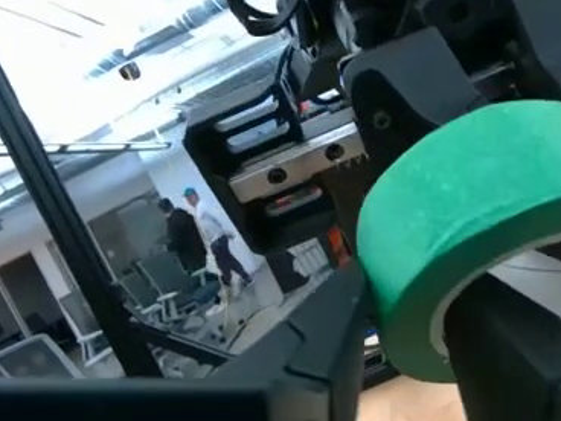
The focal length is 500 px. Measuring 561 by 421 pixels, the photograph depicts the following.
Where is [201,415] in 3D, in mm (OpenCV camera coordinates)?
(-5, 14, 36)

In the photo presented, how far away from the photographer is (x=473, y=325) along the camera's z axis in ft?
0.263

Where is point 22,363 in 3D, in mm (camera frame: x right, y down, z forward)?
(-1675, 1004, 3528)

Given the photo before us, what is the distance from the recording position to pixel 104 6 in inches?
164.83

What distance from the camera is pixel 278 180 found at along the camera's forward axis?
0.178m

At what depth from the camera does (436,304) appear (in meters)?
0.088

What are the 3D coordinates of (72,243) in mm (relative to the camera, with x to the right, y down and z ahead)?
(-295, 46, 757)

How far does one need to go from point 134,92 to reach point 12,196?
1.542m

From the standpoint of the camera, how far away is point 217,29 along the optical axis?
189.36 inches

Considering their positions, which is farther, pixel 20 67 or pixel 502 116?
pixel 20 67

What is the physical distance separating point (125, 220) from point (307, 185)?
5.481 metres

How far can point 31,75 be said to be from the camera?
14.591ft

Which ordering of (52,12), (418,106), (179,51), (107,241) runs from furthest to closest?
1. (107,241)
2. (179,51)
3. (52,12)
4. (418,106)

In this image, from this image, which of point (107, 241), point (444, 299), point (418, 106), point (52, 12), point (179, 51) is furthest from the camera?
point (107, 241)

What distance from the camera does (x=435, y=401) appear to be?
23.27 inches

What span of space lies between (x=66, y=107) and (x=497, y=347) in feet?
17.478

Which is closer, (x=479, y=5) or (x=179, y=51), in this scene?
(x=479, y=5)

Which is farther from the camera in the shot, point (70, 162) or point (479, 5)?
point (70, 162)

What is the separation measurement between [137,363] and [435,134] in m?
0.762

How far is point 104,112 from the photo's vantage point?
5.177 metres

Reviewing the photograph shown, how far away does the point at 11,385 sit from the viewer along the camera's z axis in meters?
0.038

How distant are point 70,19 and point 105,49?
42.9cm

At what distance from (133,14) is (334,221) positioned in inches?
184.72
